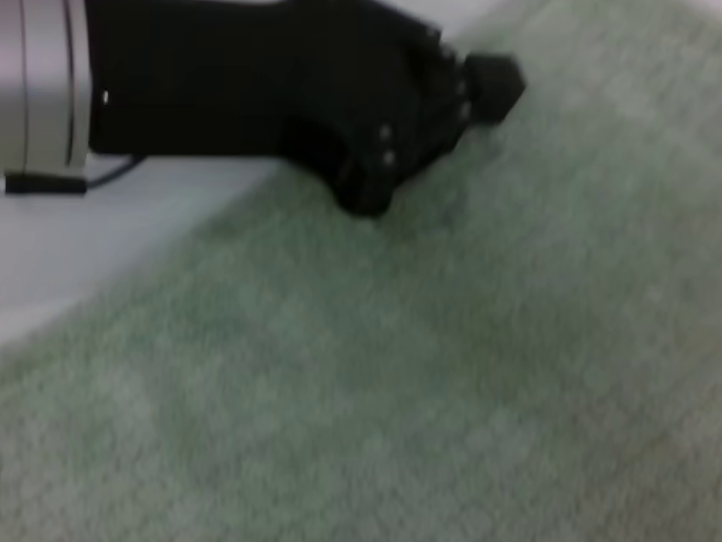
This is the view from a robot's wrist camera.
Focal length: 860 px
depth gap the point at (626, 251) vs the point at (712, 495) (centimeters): 4
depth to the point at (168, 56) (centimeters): 24
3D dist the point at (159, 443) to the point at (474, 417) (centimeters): 10
